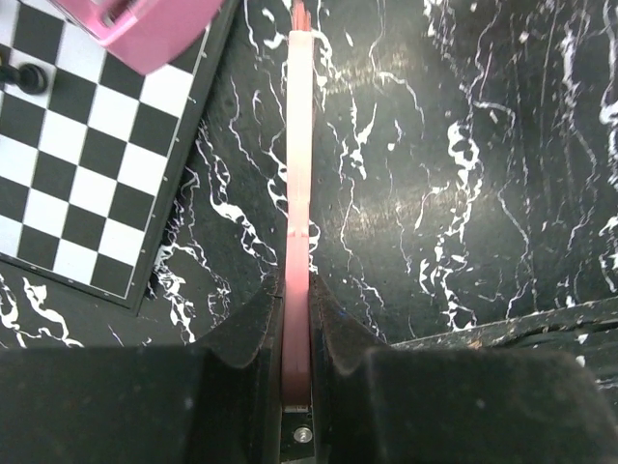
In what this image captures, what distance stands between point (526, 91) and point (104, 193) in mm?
375

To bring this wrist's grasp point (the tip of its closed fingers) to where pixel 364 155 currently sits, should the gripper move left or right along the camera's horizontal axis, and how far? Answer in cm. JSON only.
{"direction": "right", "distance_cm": 5.8}

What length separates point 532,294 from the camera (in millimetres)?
369

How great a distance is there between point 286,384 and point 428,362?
0.09 metres

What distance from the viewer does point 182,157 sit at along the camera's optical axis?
32.0 centimetres

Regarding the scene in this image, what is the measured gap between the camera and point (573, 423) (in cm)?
3.0

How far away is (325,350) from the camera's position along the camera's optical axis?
7.5 cm

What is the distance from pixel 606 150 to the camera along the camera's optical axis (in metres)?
0.33

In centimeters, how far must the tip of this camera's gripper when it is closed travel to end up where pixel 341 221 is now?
21.1

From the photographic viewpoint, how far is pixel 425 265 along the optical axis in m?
0.36

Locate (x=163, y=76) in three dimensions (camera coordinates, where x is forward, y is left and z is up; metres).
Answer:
(0.303, 0.112, 0.128)

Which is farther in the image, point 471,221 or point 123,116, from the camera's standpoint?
point 471,221

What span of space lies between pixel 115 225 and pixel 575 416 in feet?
1.19

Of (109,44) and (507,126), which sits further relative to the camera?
(507,126)

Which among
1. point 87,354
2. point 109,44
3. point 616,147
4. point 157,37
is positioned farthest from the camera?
point 616,147

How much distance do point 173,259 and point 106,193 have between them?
3.34 inches

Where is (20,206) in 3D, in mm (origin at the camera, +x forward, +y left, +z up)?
(335, 252, 26)

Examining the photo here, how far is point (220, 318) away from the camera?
15.15 inches

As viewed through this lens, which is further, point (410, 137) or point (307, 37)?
point (410, 137)

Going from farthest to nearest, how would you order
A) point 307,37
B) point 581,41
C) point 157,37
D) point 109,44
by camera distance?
point 581,41 → point 157,37 → point 109,44 → point 307,37

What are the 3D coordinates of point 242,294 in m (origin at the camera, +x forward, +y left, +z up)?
(0.377, 0.059, -0.059)

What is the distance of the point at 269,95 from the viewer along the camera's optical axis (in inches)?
12.81

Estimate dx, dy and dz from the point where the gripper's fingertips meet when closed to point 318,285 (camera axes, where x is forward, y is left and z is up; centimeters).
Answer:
(-2.5, -0.7, 0.2)

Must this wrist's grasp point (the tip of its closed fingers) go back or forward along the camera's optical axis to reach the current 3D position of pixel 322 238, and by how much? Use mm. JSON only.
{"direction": "forward", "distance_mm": 210}

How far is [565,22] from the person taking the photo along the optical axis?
0.30m

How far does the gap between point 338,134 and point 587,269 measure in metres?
0.27

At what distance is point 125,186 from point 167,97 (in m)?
0.09
